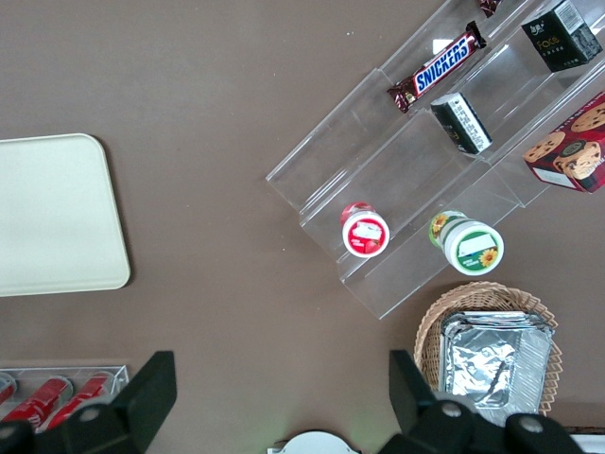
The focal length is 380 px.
Check if pixel (172, 415) is closer to camera than pixel (219, 47).
Options: No | Yes
Answer:
No
How far back from the lens is pixel (146, 135)?
Options: 365 mm | 568 mm | 886 mm
Answer:
568 mm
Give me the depth of pixel (440, 301).
Options: 1249 mm | 591 mm
Answer:
591 mm
Not the pixel distance, the real one: how far is pixel (139, 251) from pixel (457, 345)?
Options: 110 mm | 529 mm | 241 mm
Answer:
529 mm
Give the 3D distance separating pixel (440, 301) and pixel (172, 415).
Options: 288 mm | 550 mm
Answer:
550 mm
Using depth, how far is pixel (146, 135) from pixel (219, 47)?
Options: 80 mm | 170 mm
Answer:
170 mm
What depth would a depth sensor at the camera report for pixel (492, 350)?
Options: 591 mm | 1274 mm | 274 mm | 2747 mm
Answer:
591 mm
Pixel (139, 251) — depth?
Options: 618 mm | 1162 mm | 2186 mm | 4113 mm
Answer:
618 mm
